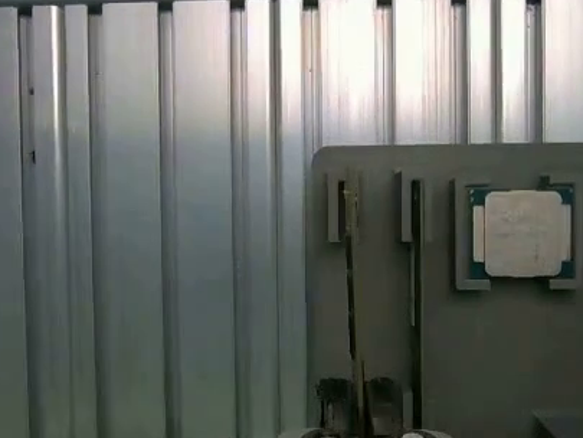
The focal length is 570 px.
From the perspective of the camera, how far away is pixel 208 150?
0.312 m

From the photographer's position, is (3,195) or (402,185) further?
(3,195)

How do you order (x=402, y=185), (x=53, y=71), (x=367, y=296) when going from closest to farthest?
(x=402, y=185) → (x=367, y=296) → (x=53, y=71)

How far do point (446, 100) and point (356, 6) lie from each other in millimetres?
70

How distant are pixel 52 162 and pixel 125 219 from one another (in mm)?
53

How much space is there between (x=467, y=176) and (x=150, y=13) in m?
0.192

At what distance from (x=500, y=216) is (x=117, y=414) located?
232 millimetres

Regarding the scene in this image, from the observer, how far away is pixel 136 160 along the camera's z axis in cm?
31.6

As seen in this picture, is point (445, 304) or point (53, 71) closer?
point (445, 304)

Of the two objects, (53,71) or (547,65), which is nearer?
(547,65)

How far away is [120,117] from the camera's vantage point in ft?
1.038

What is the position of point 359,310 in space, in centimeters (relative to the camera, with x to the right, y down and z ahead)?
(3.6, 4.8, 29.8)

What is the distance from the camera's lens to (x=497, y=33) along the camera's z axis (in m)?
0.297

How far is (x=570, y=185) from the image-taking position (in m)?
0.277

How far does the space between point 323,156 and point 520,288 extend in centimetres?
12.5

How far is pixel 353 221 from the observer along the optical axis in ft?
0.903

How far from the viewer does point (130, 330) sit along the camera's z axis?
31.7 centimetres

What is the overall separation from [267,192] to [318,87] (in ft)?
0.208

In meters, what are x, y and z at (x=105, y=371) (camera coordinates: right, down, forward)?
(-0.103, 0.084, 0.319)

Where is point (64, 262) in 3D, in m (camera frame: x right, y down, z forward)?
(-0.126, 0.024, 0.321)

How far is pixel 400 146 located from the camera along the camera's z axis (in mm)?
296

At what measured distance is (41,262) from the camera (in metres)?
0.323

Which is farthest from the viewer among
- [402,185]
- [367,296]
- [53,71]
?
[53,71]
